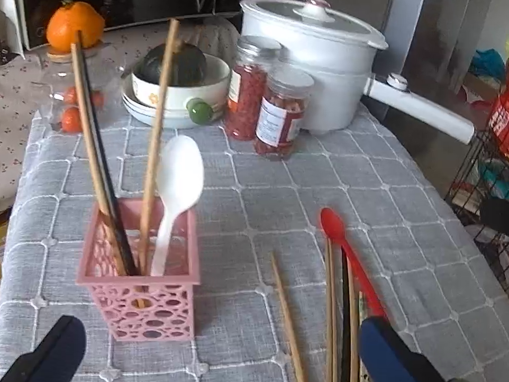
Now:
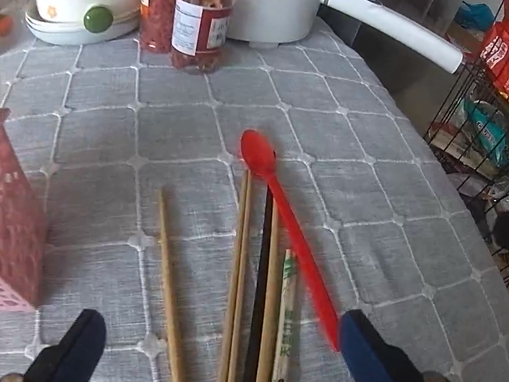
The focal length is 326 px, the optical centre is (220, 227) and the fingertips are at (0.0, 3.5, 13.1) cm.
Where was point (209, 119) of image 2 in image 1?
[293, 199]
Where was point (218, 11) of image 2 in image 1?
[296, 113]
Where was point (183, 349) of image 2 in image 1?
[302, 359]
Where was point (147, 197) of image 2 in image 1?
[262, 258]
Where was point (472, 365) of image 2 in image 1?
[490, 366]
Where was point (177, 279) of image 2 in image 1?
[292, 314]
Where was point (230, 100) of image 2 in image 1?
[305, 183]
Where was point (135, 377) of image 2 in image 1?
[271, 380]
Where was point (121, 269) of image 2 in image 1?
[253, 309]
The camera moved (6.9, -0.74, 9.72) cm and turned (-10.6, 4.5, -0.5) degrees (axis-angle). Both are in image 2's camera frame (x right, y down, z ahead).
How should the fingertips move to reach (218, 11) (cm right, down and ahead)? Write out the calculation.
Same point in image 1: (296, 113)
Lens distortion: too large to triangulate
Estimated depth ≈ 25.7 cm
Right of the camera ≈ -0.3 cm
Down from the camera ≈ -20.2 cm
From the fingertips = (right, down, depth) - fingertips = (-0.3, -20.2, 25.7) - (0.0, 3.5, 13.1) = (-0.3, -23.7, 12.6) cm
If I closed now, would that point be between the fingertips? no
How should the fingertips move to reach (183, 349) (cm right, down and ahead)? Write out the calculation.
Same point in image 1: (302, 359)
Lens distortion: too large to triangulate
Estimated depth ≈ 18.0 cm
Right of the camera ≈ -2.2 cm
Down from the camera ≈ 7.1 cm
From the fingertips = (right, down, depth) - fingertips = (-2.2, 7.1, 18.0) - (0.0, 3.5, 13.1) = (-2.2, 3.6, 4.9) cm
If I closed now, would that point be between the fingertips? no
